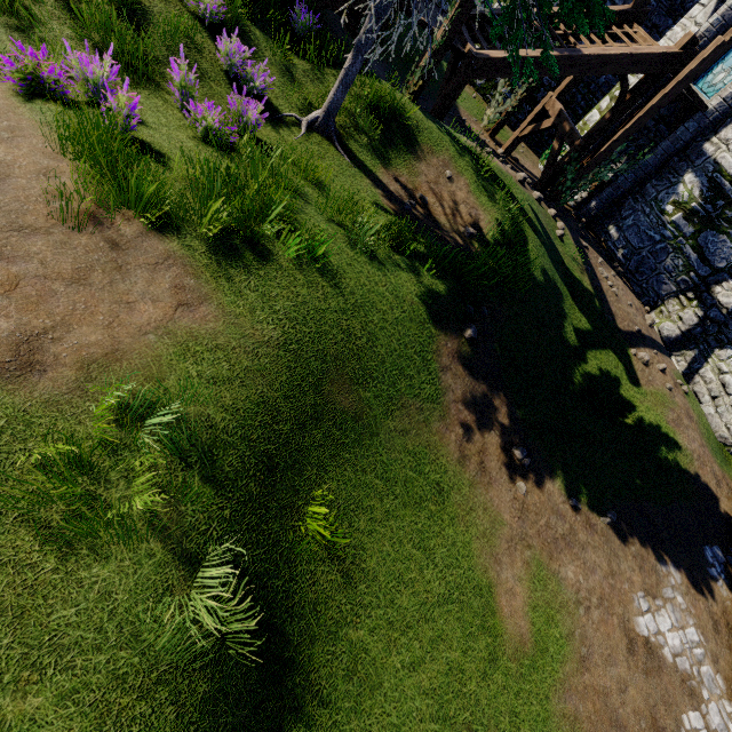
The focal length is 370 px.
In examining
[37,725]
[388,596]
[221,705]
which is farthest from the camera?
[388,596]

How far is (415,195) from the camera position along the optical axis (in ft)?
27.8

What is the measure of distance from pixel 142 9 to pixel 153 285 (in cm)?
591

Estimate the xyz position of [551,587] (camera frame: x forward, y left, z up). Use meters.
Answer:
(5.73, -2.91, -3.47)

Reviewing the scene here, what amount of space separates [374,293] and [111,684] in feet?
16.2

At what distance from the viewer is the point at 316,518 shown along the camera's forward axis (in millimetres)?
4277

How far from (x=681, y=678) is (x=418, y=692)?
5.10m

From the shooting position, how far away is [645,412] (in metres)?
9.74

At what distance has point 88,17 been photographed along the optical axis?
5.79 meters

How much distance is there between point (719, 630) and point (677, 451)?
3903mm

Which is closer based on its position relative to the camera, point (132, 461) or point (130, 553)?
point (130, 553)

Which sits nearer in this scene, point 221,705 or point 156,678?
point 156,678

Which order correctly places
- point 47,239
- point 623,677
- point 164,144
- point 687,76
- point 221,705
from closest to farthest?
point 221,705 < point 47,239 < point 164,144 < point 623,677 < point 687,76

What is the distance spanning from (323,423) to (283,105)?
6.62 metres

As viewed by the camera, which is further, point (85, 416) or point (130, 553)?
point (85, 416)

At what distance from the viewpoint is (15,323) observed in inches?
120

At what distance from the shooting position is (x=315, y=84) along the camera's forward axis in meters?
7.94

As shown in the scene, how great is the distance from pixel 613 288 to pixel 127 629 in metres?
13.8

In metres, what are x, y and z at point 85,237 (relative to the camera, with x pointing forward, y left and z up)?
(3.75, 2.88, 1.32)

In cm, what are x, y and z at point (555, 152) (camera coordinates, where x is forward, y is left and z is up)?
(1305, -675, 761)

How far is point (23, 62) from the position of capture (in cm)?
443

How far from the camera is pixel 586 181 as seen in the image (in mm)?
11945

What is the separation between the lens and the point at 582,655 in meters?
5.42
